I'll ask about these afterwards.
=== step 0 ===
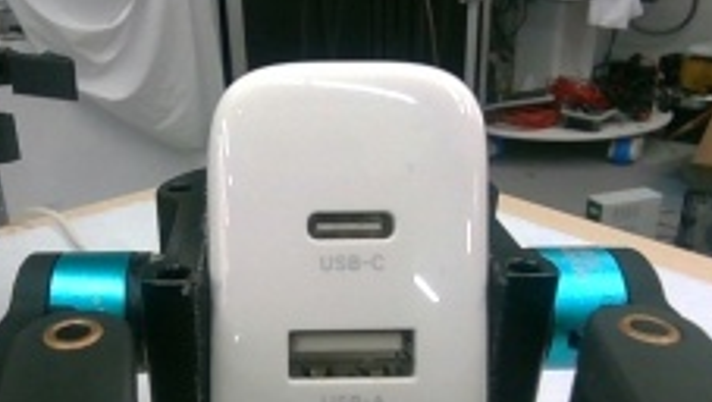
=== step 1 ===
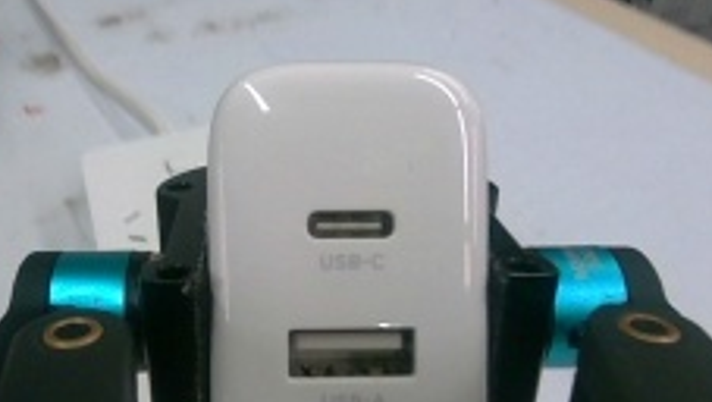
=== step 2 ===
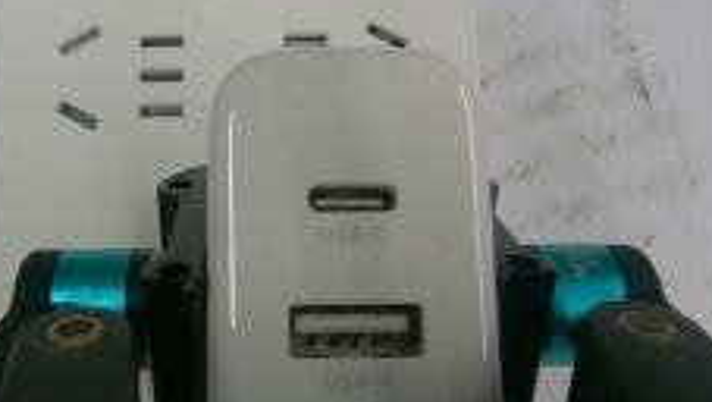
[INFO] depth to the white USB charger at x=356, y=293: 0.3 feet.
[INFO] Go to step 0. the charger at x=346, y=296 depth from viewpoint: 0.3 feet.
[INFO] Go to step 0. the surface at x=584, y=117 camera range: 9.5 feet.
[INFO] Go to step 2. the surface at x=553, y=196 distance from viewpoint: 0.5 feet.
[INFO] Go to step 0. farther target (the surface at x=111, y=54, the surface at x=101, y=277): The surface at x=111, y=54.
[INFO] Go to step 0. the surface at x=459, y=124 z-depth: 0.3 feet.
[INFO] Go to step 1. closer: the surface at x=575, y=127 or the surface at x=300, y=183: The surface at x=300, y=183.
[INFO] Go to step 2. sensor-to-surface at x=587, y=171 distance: 0.5 feet.
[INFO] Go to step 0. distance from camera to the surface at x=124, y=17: 5.3 feet.
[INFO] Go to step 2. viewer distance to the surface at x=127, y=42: 0.4 feet.
